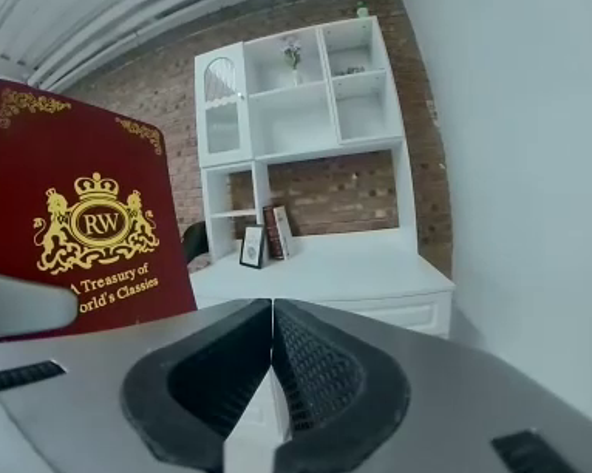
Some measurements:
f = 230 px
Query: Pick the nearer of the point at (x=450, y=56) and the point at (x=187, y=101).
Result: The point at (x=450, y=56).
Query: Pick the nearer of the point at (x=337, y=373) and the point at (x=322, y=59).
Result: The point at (x=337, y=373).
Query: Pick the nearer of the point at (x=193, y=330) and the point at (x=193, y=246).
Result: The point at (x=193, y=330).
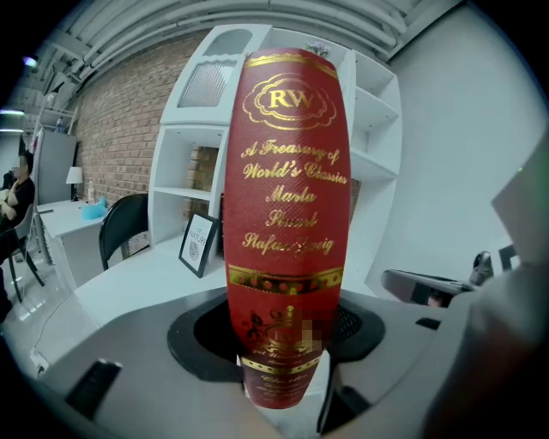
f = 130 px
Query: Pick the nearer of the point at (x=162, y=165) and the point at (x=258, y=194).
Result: The point at (x=258, y=194).
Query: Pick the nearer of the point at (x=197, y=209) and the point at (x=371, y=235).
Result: The point at (x=371, y=235).
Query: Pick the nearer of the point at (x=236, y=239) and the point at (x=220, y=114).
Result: The point at (x=236, y=239).
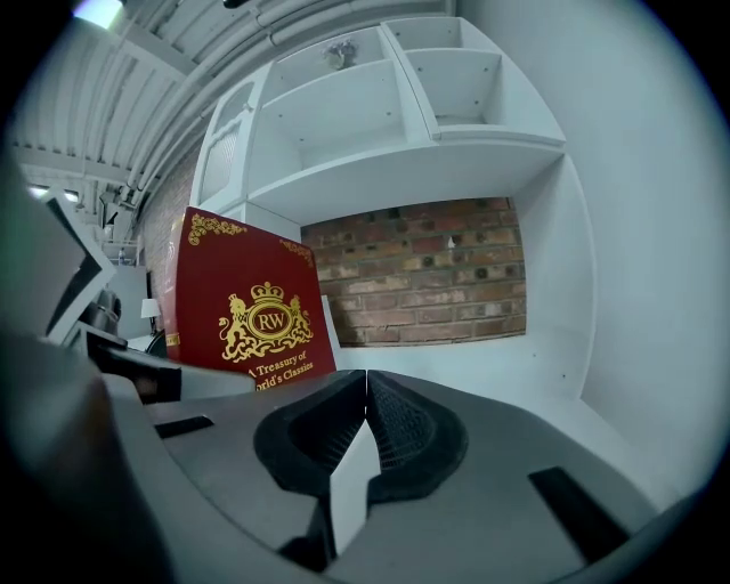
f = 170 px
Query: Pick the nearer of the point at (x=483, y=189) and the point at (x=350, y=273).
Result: The point at (x=483, y=189).
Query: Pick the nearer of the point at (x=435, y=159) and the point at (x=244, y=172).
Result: The point at (x=435, y=159).
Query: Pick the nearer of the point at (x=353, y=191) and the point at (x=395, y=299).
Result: The point at (x=353, y=191).
